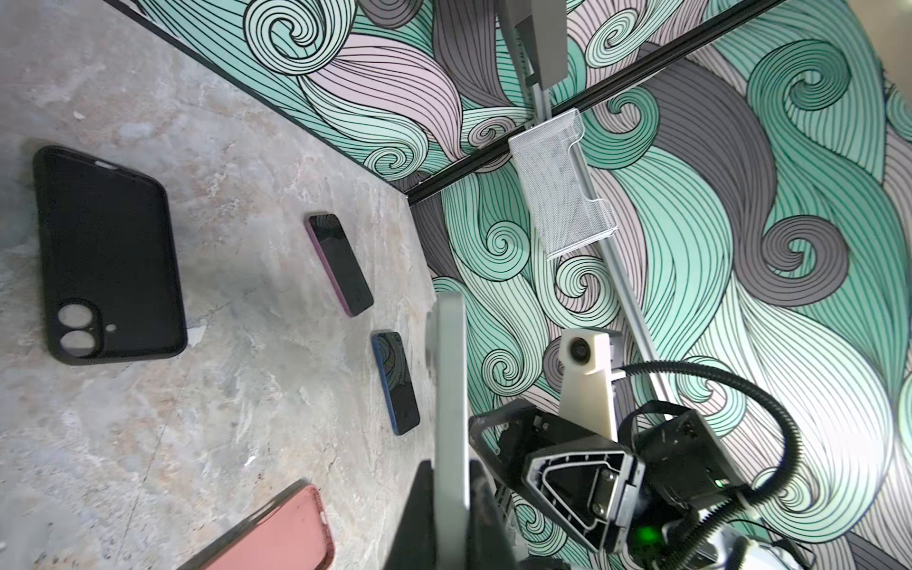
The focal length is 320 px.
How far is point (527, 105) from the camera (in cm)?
71.9
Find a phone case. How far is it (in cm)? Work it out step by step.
Pixel: (109, 260)
Edges: (101, 160), (118, 360)
Apparent span = sqrt((118 - 101)**2 + (360 - 160)**2) = 201 px
Physical span ~ 15.2 cm
Depth = focal length * physical span / apparent span = 320 * 15.2 / 201 = 24.2 cm
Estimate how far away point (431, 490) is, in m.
0.08
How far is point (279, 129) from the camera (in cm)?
46.8
